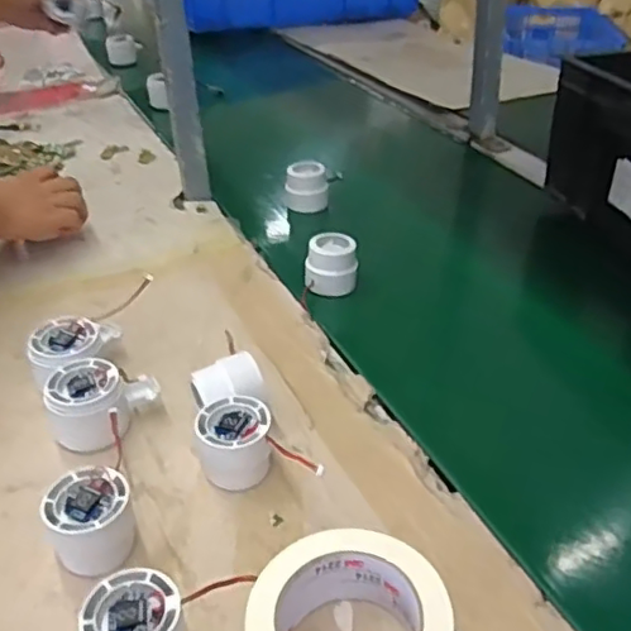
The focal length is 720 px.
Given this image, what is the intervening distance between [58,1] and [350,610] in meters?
0.944

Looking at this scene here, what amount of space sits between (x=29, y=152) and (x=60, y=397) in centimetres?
59.9

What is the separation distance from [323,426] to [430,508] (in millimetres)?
114

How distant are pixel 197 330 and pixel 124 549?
24.9 cm

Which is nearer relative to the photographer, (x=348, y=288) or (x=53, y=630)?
(x=53, y=630)

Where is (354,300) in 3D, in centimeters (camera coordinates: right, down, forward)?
(7.0, -2.7, 127.2)

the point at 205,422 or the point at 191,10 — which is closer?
the point at 205,422

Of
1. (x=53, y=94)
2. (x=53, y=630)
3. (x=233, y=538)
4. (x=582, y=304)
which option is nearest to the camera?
(x=53, y=630)

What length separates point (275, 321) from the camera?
678mm

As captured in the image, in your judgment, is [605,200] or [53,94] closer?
[605,200]

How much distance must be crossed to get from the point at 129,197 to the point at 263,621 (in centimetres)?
64.8

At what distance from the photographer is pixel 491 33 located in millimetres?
947

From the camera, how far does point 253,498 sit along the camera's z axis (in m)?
0.516

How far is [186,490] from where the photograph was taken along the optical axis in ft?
1.715

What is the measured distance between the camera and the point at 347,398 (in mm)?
589

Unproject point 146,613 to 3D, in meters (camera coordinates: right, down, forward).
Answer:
(-0.093, 0.163, 0.395)

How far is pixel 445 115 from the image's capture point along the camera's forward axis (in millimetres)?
1135

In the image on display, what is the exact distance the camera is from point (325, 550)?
1.388 feet

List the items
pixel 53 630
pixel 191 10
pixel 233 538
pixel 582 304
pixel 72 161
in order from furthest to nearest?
pixel 191 10
pixel 72 161
pixel 582 304
pixel 233 538
pixel 53 630

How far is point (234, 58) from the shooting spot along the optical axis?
1580 millimetres

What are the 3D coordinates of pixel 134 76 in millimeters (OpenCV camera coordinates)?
(-377, -498, 1488)

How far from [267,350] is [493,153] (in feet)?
1.808

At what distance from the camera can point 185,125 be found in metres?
0.826
